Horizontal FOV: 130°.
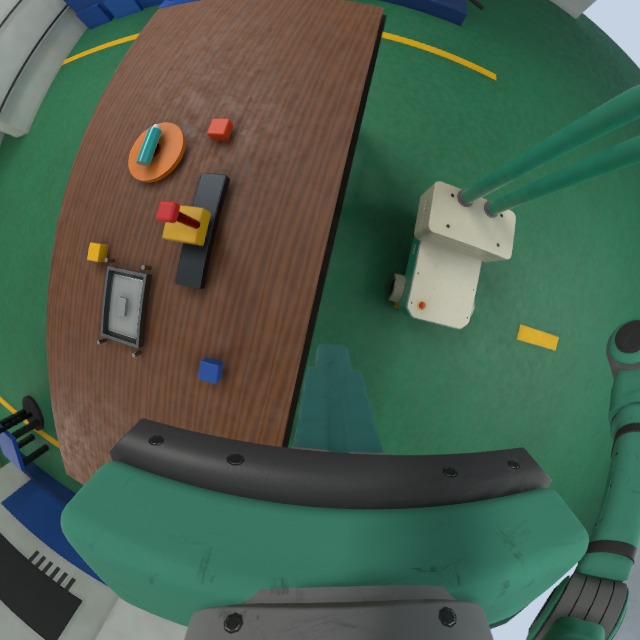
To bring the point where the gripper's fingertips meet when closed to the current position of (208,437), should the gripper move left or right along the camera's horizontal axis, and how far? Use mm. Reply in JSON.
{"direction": "left", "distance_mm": 40}

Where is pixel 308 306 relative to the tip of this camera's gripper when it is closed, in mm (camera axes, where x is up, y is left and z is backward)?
(60, 35, -446)

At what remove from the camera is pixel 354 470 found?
6.6 centimetres

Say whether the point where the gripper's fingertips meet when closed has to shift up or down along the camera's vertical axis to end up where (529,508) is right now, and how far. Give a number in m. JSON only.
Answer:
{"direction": "down", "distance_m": 0.019}

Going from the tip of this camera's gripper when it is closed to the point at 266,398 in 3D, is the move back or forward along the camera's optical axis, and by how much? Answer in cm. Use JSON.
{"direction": "forward", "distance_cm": 47.5}

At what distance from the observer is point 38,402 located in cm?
159.9

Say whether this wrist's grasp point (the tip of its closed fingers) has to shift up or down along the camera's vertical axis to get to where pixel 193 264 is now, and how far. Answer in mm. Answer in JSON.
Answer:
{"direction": "up", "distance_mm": 159}

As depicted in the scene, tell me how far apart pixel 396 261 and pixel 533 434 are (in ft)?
5.750

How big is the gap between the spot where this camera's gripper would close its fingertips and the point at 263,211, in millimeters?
524

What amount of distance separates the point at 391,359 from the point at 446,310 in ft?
1.416

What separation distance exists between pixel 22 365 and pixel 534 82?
5201 millimetres

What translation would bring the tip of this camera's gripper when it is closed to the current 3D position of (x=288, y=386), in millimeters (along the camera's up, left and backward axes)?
(-134, 85, -471)

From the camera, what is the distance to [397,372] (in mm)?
1555

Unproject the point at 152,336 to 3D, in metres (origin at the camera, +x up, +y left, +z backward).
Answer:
(-0.044, 0.445, -0.660)

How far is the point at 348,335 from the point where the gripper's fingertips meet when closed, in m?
1.328

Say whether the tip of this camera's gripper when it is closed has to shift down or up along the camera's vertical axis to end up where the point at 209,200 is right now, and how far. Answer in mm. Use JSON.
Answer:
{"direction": "up", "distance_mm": 309}

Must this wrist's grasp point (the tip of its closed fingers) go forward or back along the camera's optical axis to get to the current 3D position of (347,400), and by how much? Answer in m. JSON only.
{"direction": "back", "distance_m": 0.083}

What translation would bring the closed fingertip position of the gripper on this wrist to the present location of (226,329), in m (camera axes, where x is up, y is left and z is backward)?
(0.006, 0.234, -0.452)

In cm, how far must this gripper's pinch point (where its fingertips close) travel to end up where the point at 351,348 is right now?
134.5

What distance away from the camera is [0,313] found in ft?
4.885
